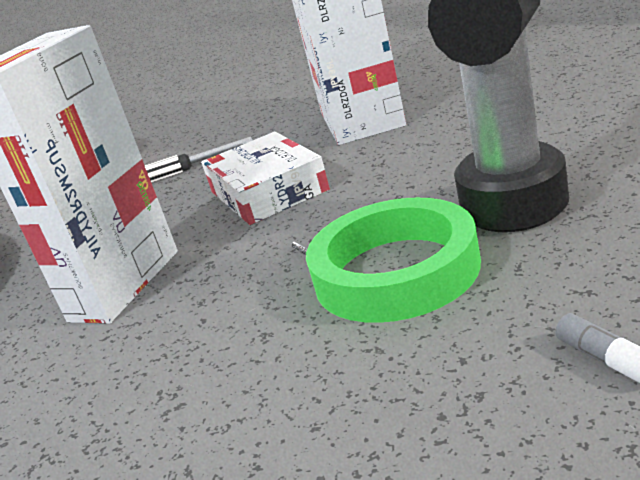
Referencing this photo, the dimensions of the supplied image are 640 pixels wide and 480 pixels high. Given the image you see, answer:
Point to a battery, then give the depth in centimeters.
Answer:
[600,345], 34.3 centimeters

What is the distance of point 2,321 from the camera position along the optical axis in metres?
0.534

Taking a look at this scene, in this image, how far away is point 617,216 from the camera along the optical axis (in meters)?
0.457

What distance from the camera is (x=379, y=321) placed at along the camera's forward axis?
0.421m

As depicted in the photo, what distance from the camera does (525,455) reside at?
1.032ft

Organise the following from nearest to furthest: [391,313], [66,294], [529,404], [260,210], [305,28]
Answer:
[529,404] < [391,313] < [66,294] < [260,210] < [305,28]

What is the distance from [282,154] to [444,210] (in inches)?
7.01

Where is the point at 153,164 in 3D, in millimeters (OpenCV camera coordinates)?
(-153, -69, 696)

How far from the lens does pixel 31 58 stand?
438 mm

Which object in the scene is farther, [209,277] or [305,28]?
[305,28]

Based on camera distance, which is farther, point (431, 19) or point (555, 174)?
point (555, 174)

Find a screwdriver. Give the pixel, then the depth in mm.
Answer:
[186, 162], 698 mm

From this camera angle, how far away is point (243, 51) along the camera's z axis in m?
1.074

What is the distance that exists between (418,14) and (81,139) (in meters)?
0.653

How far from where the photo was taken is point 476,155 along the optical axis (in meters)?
0.473

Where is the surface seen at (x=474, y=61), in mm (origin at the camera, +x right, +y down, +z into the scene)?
(87, -100, 425)

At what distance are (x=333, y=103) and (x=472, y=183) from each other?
218mm

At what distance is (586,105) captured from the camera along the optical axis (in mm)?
613

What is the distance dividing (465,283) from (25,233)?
273mm
